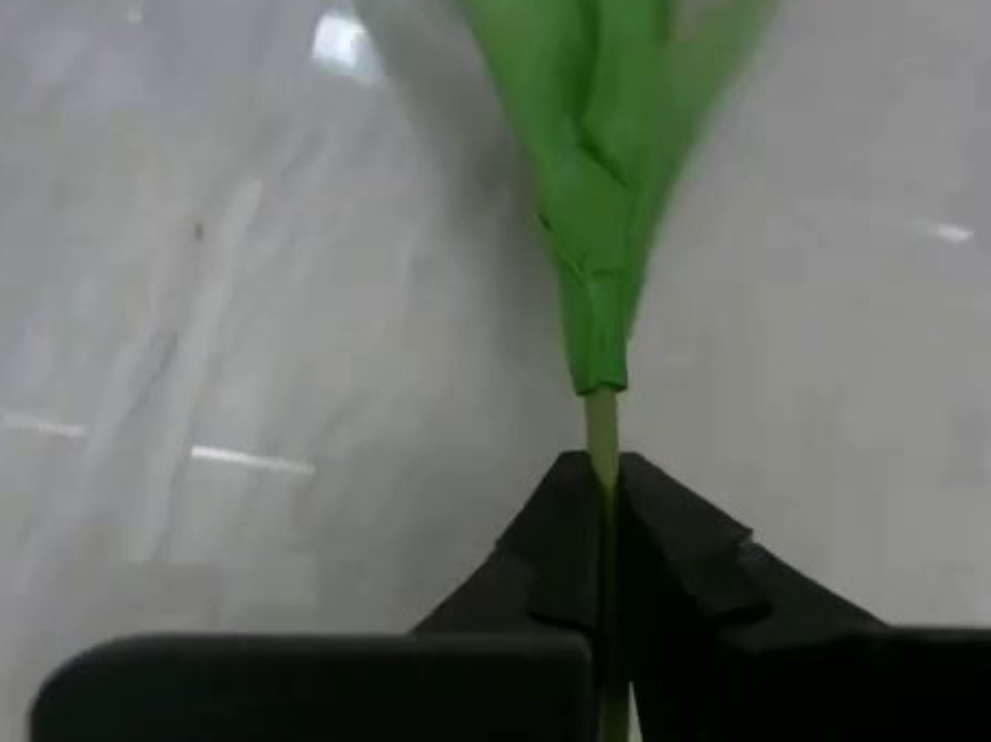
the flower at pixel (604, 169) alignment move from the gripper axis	0.1 inches to the right, 1.8 inches up
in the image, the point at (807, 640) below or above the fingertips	below
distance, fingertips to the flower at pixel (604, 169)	2.0 inches
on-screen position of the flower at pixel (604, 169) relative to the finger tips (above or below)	above
